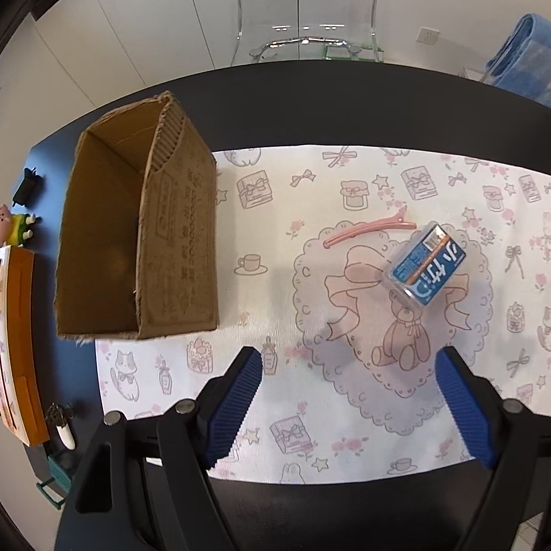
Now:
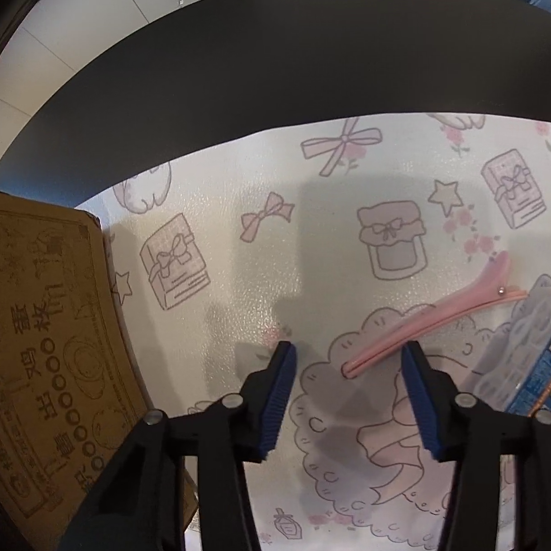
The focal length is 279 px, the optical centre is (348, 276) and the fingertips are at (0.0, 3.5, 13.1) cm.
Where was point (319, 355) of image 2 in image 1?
[314, 235]
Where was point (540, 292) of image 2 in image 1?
[426, 227]
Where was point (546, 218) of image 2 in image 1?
[437, 198]
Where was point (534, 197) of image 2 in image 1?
[430, 188]
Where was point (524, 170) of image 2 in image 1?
[426, 175]
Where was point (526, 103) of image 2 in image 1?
[443, 144]
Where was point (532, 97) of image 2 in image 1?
[444, 140]
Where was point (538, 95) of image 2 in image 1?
[449, 139]
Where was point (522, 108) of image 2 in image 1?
[438, 147]
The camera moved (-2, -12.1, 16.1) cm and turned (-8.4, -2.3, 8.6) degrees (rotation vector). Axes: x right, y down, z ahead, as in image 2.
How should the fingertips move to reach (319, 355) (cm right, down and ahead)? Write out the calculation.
Same point in image 1: (314, 235)
Lens distortion: small
Corrected for the turn = (314, 235) rotated by (8.4, 2.3, -8.6) degrees = (315, 197)
Parallax in y = 197 − 355 = -158 px
Pixels from centre = 197 − 276 = -79 px
Depth = (focal length × move down − pixels from centre × move ahead) / parallax = (279 × (-12.1) − (-79) × 16.1) / (-158) = (-3375.9 − (-1271.9)) / (-158) = -2104 / (-158) = 13.3 cm
Right of the camera ≈ -1.4 cm
Down from the camera ≈ 4.0 cm
Offset = (right, down, depth) − fingertips = (-1.4, 4.0, 13.3) − (0.0, 3.5, 13.1) = (-1.4, 0.5, 0.2) cm
Would the fingertips close on that exact spot? yes
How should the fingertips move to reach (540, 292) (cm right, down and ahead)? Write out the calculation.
Same point in image 1: (426, 227)
Lens distortion: too large to triangulate
Depth by eye ≈ 13.6 cm
Right of the camera ≈ 11.3 cm
Down from the camera ≈ 1.0 cm
Offset = (right, down, depth) − fingertips = (11.3, 1.0, 13.6) − (0.0, 3.5, 13.1) = (11.3, -2.5, 0.5) cm
Would the fingertips close on that exact spot? no
